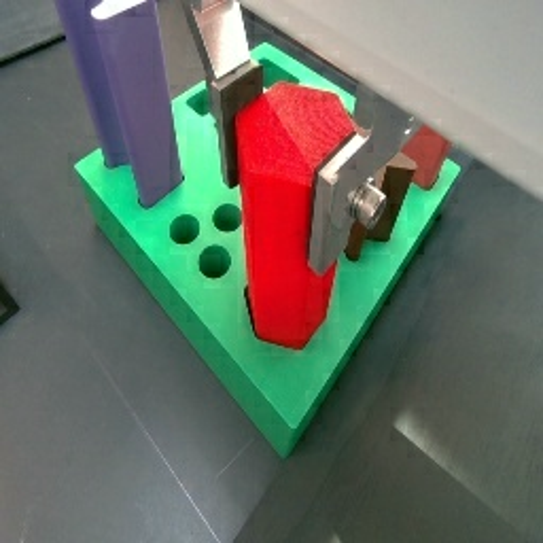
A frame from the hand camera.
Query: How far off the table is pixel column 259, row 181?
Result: Its height is 144 millimeters.
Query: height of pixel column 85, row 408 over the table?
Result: Its height is 0 millimeters.
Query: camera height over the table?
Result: The camera is at 226 millimeters.
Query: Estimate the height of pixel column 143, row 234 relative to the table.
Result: It's 50 millimeters up.
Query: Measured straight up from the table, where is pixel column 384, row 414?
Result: Its height is 45 millimeters.
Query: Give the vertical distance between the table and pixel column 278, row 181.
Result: Its height is 146 millimeters.
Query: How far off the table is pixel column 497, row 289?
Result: Its height is 67 millimeters.
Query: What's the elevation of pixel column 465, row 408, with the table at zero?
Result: It's 75 millimeters up.
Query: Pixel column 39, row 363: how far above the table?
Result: Its height is 0 millimeters.
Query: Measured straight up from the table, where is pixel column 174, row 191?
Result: Its height is 50 millimeters.
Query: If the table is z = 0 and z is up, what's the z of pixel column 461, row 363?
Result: It's 66 millimeters up.
